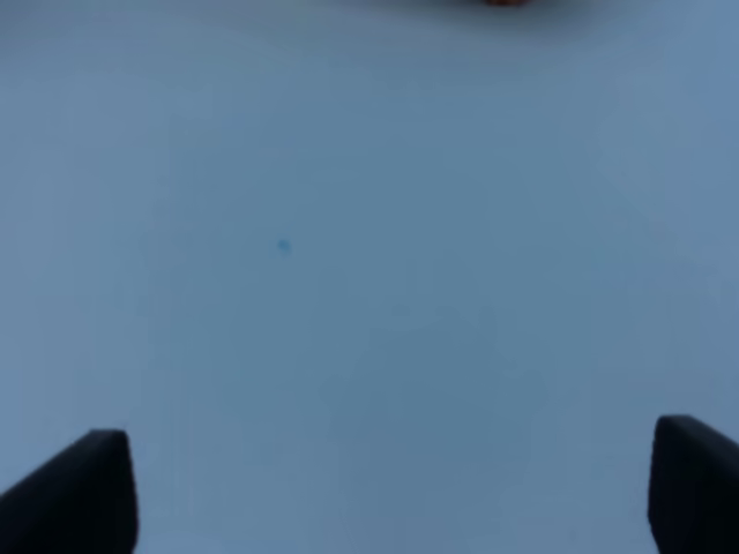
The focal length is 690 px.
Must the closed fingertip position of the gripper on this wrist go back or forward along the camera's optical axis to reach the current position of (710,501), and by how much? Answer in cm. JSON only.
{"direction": "back", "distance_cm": 2.0}

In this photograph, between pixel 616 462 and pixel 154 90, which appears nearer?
pixel 616 462

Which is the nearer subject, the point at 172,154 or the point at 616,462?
the point at 616,462

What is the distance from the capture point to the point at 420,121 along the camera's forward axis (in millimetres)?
421

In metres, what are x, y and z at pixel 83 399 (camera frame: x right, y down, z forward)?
(-0.155, 0.065, 0.383)

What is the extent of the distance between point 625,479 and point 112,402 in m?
0.277

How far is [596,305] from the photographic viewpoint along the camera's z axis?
39.1 centimetres

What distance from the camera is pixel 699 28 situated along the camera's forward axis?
43.5 centimetres

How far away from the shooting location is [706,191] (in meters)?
0.408

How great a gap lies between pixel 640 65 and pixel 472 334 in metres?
0.199

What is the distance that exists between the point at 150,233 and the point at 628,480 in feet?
0.972

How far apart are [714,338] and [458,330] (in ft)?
0.455

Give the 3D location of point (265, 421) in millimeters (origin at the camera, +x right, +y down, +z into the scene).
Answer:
(-56, 76, 378)

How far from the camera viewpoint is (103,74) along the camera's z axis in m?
0.432

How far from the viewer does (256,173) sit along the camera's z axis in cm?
41.4

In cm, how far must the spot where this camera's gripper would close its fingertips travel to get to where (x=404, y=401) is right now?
26.2

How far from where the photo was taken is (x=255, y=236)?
404 millimetres

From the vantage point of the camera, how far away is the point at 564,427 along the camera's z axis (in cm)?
37.4

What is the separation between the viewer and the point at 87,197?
1.352 feet

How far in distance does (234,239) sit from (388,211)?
91mm

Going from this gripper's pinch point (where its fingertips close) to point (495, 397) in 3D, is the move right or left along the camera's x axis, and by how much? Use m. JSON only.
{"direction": "right", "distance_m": 0.065}

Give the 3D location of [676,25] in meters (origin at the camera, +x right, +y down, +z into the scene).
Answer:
(0.191, -0.159, 0.436)

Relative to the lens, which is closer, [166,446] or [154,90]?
[166,446]

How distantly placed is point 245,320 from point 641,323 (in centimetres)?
22.0

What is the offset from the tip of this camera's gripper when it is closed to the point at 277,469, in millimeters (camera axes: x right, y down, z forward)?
(-53, 69, 252)
